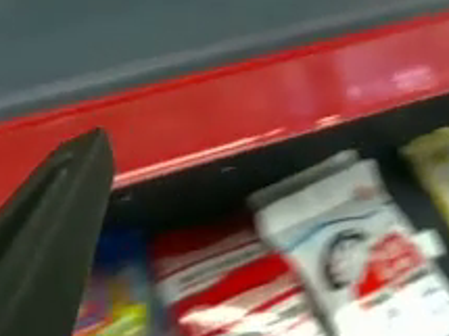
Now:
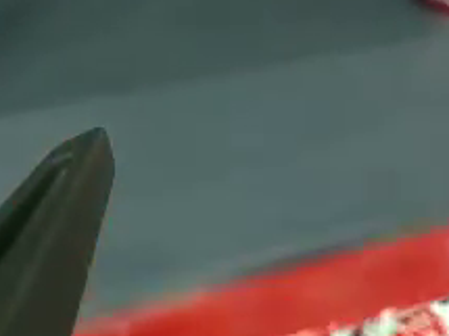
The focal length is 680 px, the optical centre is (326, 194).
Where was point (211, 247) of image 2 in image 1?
[103, 57]
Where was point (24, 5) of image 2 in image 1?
out of view
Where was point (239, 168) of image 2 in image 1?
out of view
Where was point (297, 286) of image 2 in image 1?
[193, 88]
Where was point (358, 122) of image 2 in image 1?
out of view
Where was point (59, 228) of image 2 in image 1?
on the gripper
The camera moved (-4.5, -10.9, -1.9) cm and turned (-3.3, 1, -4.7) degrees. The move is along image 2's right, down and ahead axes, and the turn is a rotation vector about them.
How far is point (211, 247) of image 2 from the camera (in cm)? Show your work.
Same point in image 1: (103, 57)
Lens distortion: small
Without the rotation = (103, 57) rotated by (3.3, -1, 4.7) degrees = (100, -4)
Shift in y = -4 - 247 = -251 px
Pixels from centre = -4 - 194 = -198 px
Depth = (focal length × move down - pixels from centre × move ahead) / shift = (680 × (-10.9) - (-198) × (-1.9)) / (-251) = (-7412 - 376.2) / (-251) = -7788.2 / (-251) = 31.0 cm
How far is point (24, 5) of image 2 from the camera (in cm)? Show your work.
Same point in image 1: out of view, so can't triangulate
Depth ≈ 42.8 cm
